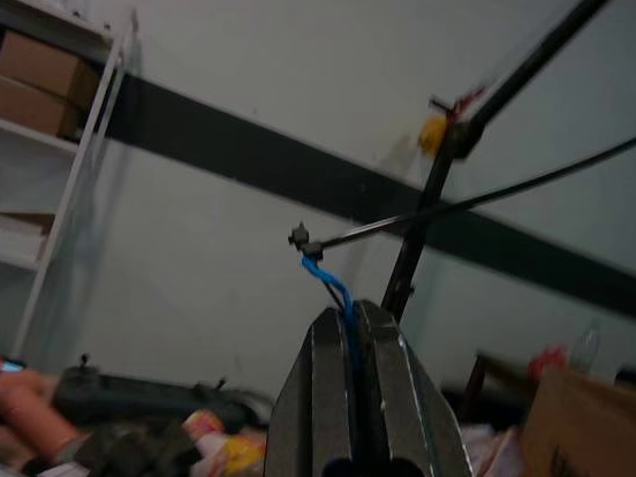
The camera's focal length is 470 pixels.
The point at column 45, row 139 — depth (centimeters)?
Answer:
108.4 cm
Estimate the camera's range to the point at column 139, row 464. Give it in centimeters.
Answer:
33.1 cm
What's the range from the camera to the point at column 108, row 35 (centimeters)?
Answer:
119.3 cm
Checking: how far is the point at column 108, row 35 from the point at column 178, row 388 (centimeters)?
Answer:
104.9 cm
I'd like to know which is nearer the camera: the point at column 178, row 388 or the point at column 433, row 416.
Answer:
the point at column 433, row 416
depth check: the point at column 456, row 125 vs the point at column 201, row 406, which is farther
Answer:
the point at column 456, row 125
